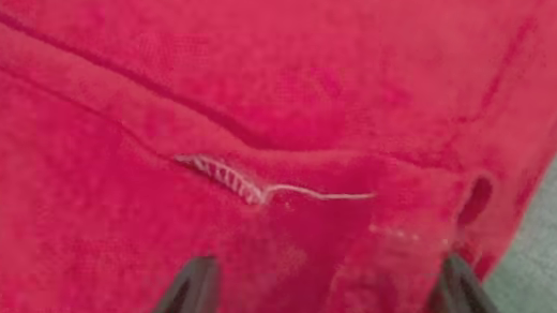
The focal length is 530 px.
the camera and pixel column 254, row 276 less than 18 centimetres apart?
yes
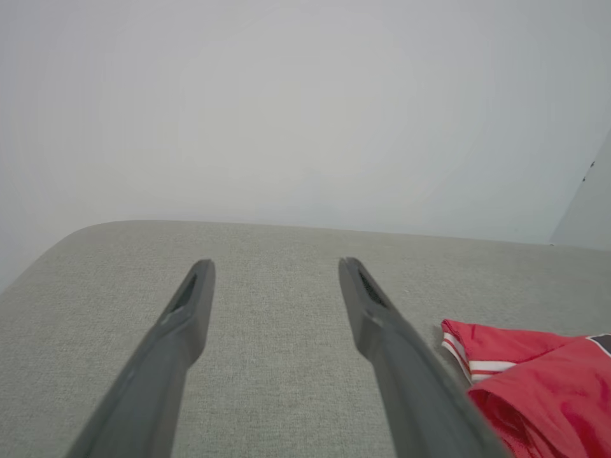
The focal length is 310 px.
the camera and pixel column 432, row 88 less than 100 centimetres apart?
yes
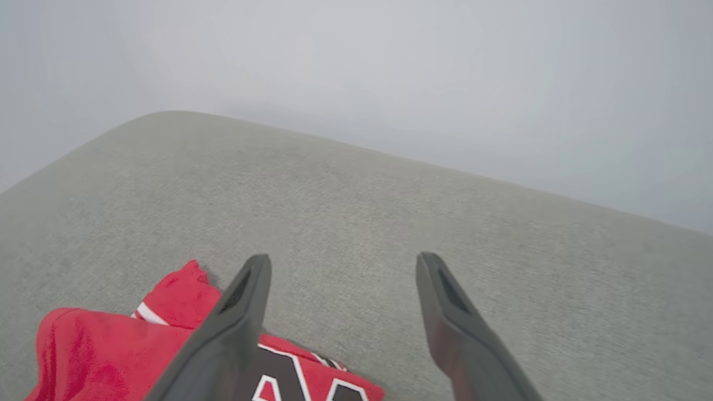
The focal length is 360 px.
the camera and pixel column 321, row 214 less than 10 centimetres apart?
no
